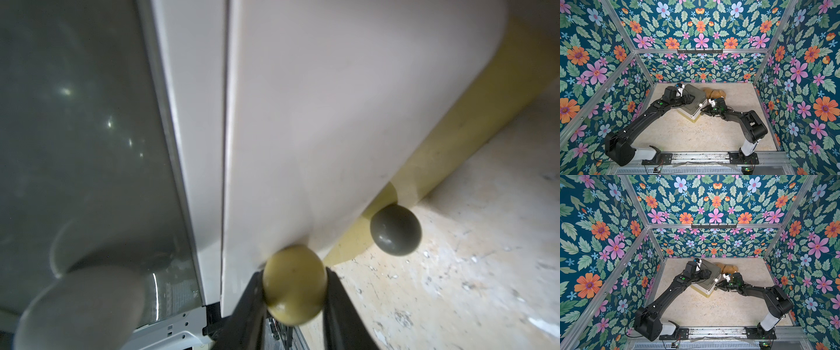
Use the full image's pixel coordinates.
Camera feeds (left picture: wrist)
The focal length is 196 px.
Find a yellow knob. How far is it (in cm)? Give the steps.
Position in the image: (294, 284)
Opposite edges: (264, 291), (327, 278)
Span in pixels = √((327 - 264)² + (291 - 278)²) = 64 px
Physical span ≈ 2.6 cm
Depth = focal length · physical span / span in pixels = 196 · 2.6 / 64 = 8.0 cm
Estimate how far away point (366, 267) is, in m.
0.196
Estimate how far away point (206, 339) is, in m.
0.371
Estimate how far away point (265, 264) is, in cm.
8.9
